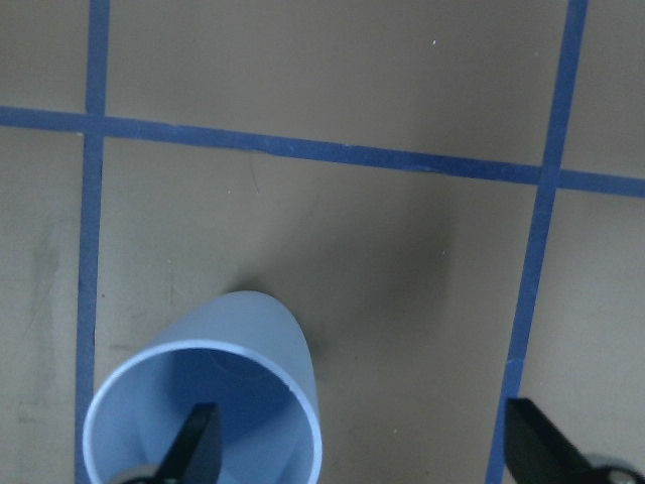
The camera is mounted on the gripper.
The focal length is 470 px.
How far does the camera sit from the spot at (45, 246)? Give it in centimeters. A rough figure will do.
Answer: It's roughly 25 cm from the lens.
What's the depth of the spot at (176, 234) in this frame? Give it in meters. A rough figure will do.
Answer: Its depth is about 0.24 m.
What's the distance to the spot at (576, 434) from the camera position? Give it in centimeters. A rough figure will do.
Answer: 26 cm or so.
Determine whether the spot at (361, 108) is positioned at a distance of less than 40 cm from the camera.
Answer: Yes.
